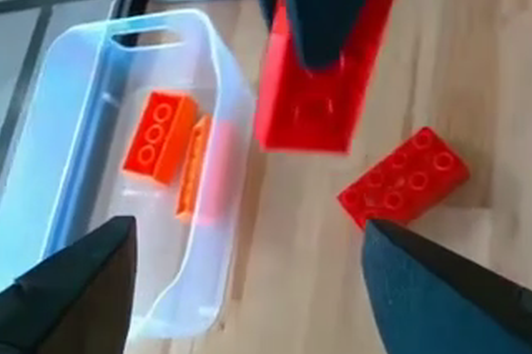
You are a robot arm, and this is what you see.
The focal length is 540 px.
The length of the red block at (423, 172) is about 0.062 m.
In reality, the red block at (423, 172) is 0.034 m wide.
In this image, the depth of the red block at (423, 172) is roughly 0.285 m.
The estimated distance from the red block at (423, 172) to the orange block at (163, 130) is 0.177 m.
